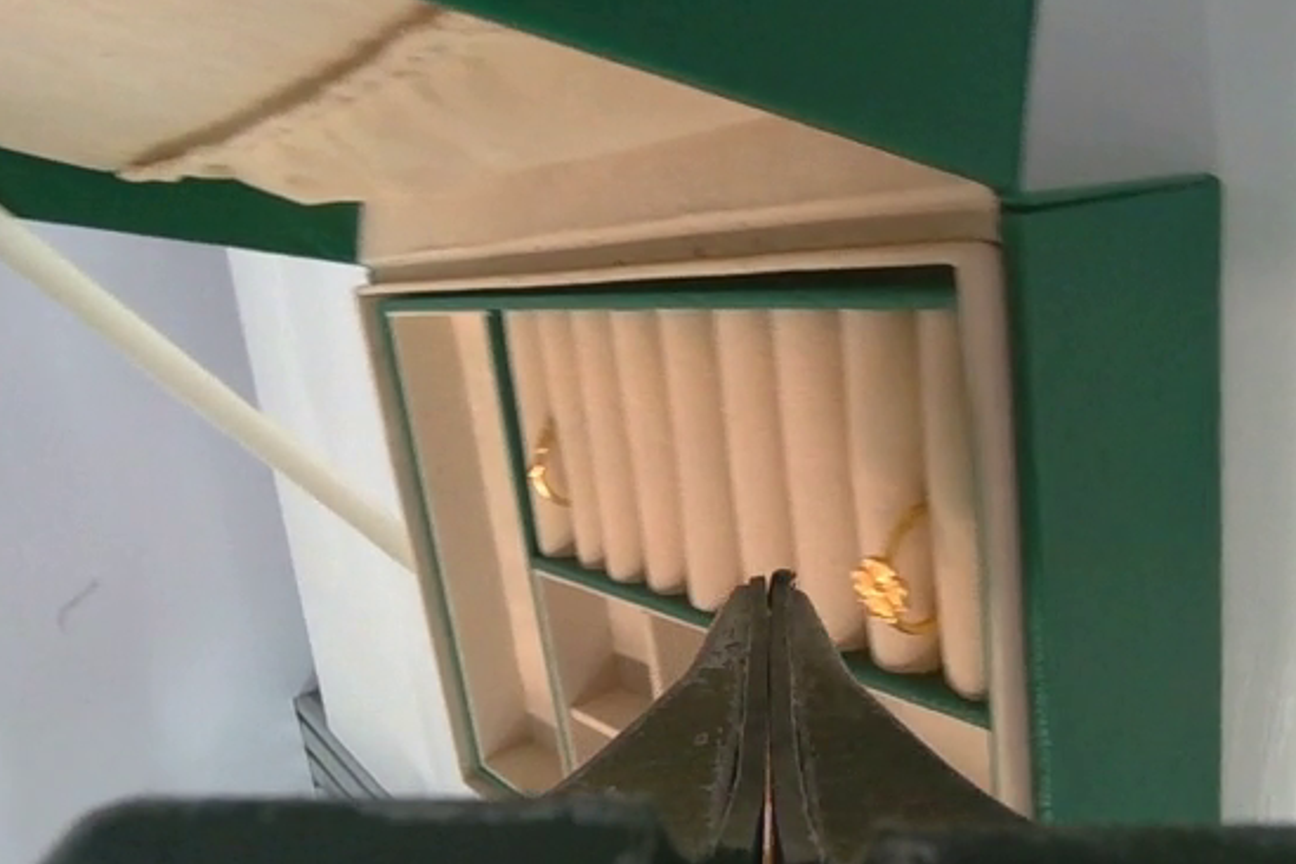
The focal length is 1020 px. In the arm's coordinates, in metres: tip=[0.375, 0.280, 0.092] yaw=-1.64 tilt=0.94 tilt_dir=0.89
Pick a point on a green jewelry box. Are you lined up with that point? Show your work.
Green jewelry box: pixel (1108, 511)
Spot straight below the gripper: (915, 537)
Error right in the image ~ 0.025 m
Error up in the image ~ 0.009 m
Image right, in the arm's axes = (cos(yaw), sin(yaw)) = (cos(-1.64), sin(-1.64)) = (-0.069, -0.998)
Image up, in the arm's axes = (-sin(yaw), cos(yaw)) = (0.998, -0.069)
Move = error right * image right + error up * image up = 0.025 * (-0.069, -0.998) + 0.009 * (0.998, -0.069) = (0.007, -0.026) m
New position = tip + move = (0.375, 0.280) + (0.007, -0.026) = (0.382, 0.254) m
Length of the move = sqrt(0.007**2 + (-0.026)**2) = 0.027 m
Lined up (within 0.02 m)? 0.027 >= 0.02, so no
